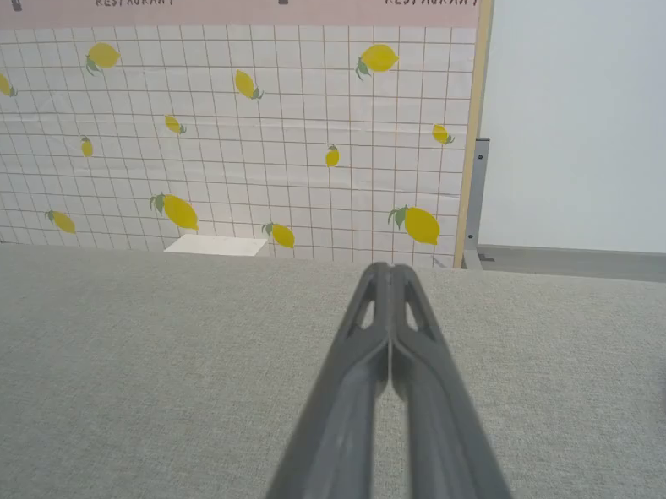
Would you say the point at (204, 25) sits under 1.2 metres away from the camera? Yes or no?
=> yes
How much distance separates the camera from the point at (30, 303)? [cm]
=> 38.6 centimetres
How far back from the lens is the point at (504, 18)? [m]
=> 0.782 metres
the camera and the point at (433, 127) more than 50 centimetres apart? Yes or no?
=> yes
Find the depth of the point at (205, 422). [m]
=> 0.258 metres
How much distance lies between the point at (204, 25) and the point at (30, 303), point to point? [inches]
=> 23.7 inches
